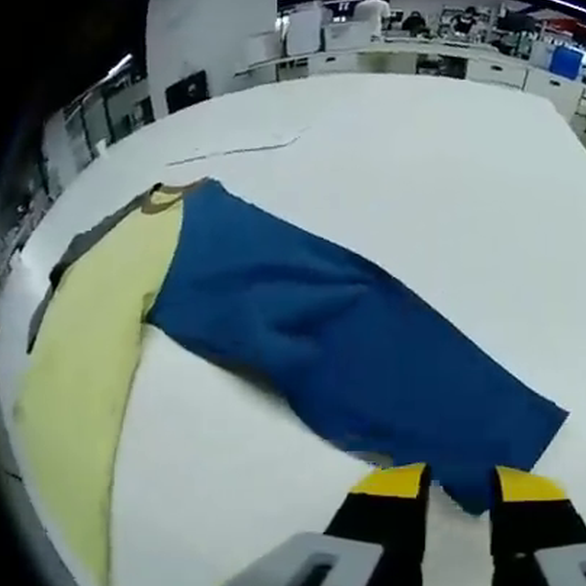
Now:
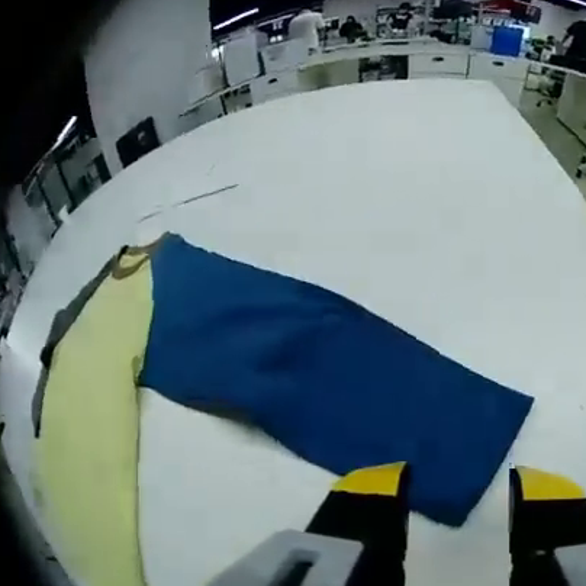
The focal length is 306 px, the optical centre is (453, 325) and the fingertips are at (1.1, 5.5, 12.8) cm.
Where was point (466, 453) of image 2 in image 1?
[488, 456]
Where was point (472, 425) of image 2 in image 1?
[499, 428]
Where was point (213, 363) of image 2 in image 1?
[231, 313]
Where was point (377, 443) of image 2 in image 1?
[398, 430]
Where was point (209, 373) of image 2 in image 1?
[225, 322]
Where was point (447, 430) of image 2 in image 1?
[472, 429]
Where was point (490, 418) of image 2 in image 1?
[518, 424]
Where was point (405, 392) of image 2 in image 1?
[432, 381]
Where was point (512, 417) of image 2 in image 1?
[542, 427]
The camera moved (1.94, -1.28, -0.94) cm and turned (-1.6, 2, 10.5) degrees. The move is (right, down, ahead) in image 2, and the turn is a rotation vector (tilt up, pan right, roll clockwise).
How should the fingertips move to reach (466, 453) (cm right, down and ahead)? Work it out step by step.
Match in image 1: (488, 456)
Lens distortion: too large to triangulate
Depth ≈ 16.2 cm
Right of the camera ≈ 0.7 cm
Down from the camera ≈ 7.2 cm
Offset = (right, down, depth) - fingertips = (0.7, 7.2, 16.2) - (1.1, 5.5, 12.8) = (-0.4, 1.7, 3.4) cm
Between the fingers? no
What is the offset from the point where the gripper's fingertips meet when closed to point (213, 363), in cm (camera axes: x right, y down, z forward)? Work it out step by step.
Match in image 1: (231, 313)
Lens distortion: too large to triangulate
Depth ≈ 17.9 cm
Right of the camera ≈ -18.2 cm
Down from the camera ≈ 2.9 cm
Offset = (right, down, depth) - fingertips = (-18.2, 2.9, 17.9) - (1.1, 5.5, 12.8) = (-19.3, -2.6, 5.1) cm
Between the fingers? no
